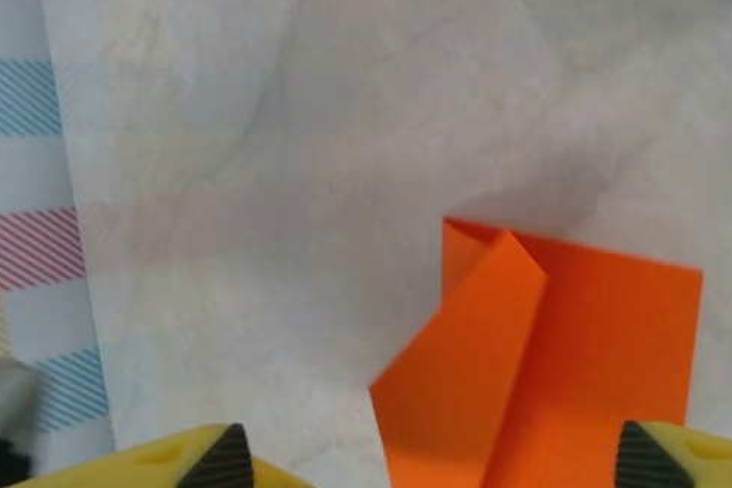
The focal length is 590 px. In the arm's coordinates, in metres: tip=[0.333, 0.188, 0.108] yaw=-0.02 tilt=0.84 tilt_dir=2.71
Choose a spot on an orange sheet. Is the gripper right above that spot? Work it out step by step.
Orange sheet: at (555, 342)
Spot straight below the gripper: (689, 318)
Gap right in the image: about -0.044 m
Gap up in the image: about -0.018 m
Image right, in the arm's axes = (cos(yaw), sin(yaw)) = (cos(-0.02), sin(-0.02)) = (1.000, -0.020)
Image up, in the arm's axes = (-sin(yaw), cos(yaw)) = (0.020, 1.000)
Move = gap right * image right + gap up * image up = -0.044 * (1.000, -0.020) + (-0.018) * (0.020, 1.000) = (-0.044, -0.017) m
New position = tip + move = (0.333, 0.188) + (-0.044, -0.017) = (0.289, 0.171) m
Length of the move = sqrt((-0.044)^2 + (-0.017)^2) = 0.047 m
Lined up (within 0.02 m)? 0.047 >= 0.02, so no
